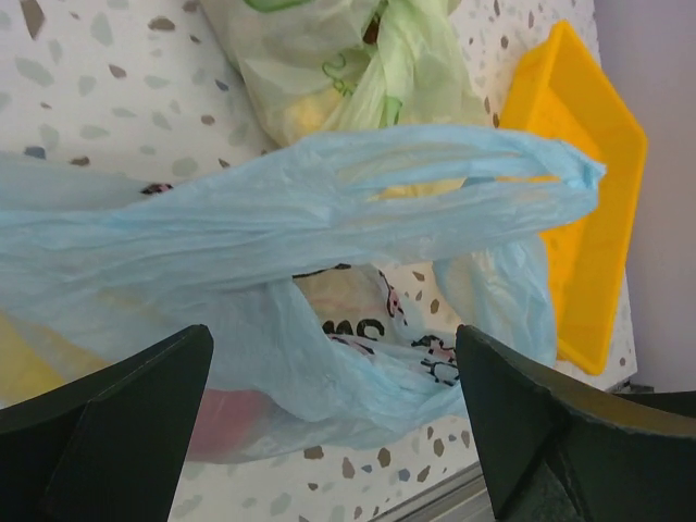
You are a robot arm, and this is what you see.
(1) For this photo, is the spot at (87, 108) or the spot at (198, 212) closer to the camera?
Solution: The spot at (198, 212) is closest.
(2) How much distance lies between the spot at (198, 212) and the spot at (106, 499), point to point? Roughly is fine.
Solution: Looks like 11cm.
(3) What's the z-distance of the spot at (353, 63) from the camera? Roughly is fine.
Solution: Looks like 31cm.
(4) Camera distance of the spot at (106, 499)? Roughly is fine.
Solution: It's 9cm away.
(5) Between the spot at (87, 108) and the spot at (83, 17), what's the distance? Roughly is fine.
Solution: It's about 6cm.
(6) What's the range from the camera to the spot at (271, 116)? Roughly is fine.
Solution: That's 31cm.
(7) Depth of the spot at (83, 17) from the viewer? Roughly is fine.
Solution: The depth is 28cm.
